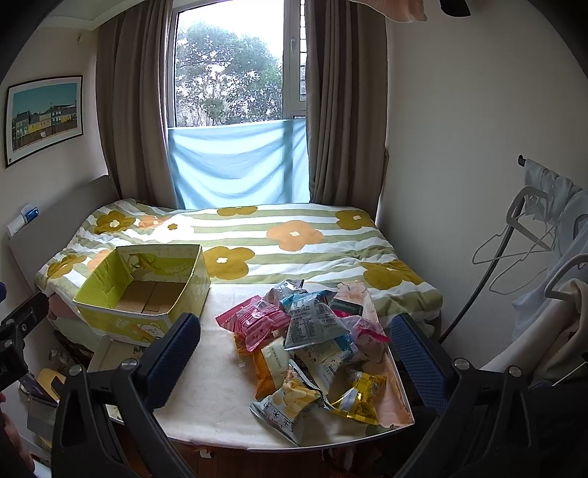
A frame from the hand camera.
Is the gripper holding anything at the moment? No, the gripper isn't holding anything.
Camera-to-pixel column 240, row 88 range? 50 inches
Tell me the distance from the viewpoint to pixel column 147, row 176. 53 inches
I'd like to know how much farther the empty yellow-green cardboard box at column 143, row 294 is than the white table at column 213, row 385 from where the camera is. 7 inches
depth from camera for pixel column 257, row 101 53 inches
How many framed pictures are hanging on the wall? One
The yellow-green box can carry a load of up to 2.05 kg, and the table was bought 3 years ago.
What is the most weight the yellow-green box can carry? 2.05 kg
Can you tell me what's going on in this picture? A robot's black gripper fingers are in front of a white table with a pile of colourful snack packets and an open yellow-green box, with a bed and a curtained window behind.
